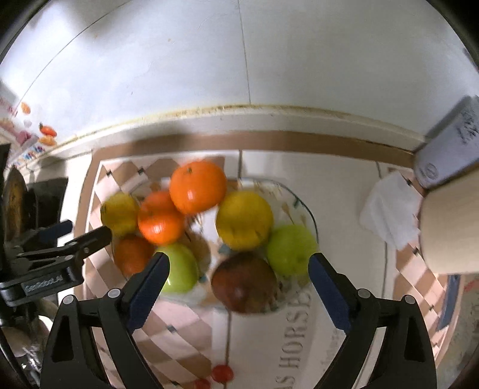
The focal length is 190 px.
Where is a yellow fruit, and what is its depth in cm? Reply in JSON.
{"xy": [244, 220], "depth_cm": 17.4}
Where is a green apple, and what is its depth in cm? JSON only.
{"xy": [290, 250], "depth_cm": 16.2}
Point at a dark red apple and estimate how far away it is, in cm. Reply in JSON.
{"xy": [244, 281], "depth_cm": 15.7}
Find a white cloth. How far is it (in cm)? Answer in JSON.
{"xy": [389, 209], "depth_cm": 20.8}
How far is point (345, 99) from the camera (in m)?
0.19
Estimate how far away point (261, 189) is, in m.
0.23
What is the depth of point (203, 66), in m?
0.17
